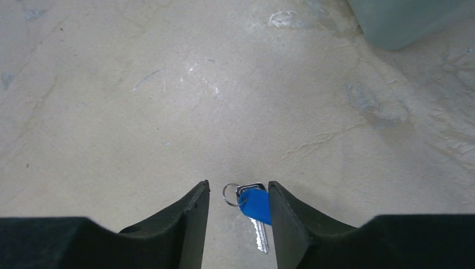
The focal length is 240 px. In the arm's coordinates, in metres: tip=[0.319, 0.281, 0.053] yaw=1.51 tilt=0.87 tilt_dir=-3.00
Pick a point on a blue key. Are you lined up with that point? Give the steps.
Blue key: at (252, 201)
Spot straight below the gripper: (251, 173)
Error right in the image ~ 0.002 m
Error up in the image ~ -0.020 m
Image right, in the arm's axes = (cos(yaw), sin(yaw)) = (cos(1.51), sin(1.51)) = (0.061, 0.998)
Image up, in the arm's axes = (-sin(yaw), cos(yaw)) = (-0.998, 0.061)
Move = error right * image right + error up * image up = 0.002 * (0.061, 0.998) + (-0.020) * (-0.998, 0.061) = (0.020, 0.001) m
Goal = tip + move = (0.319, 0.281) + (0.020, 0.001) = (0.339, 0.282) m
Length of the move = sqrt(0.020**2 + 0.001**2) = 0.02002 m
Lined up (within 0.02 m)? 0.02002 >= 0.02, so no
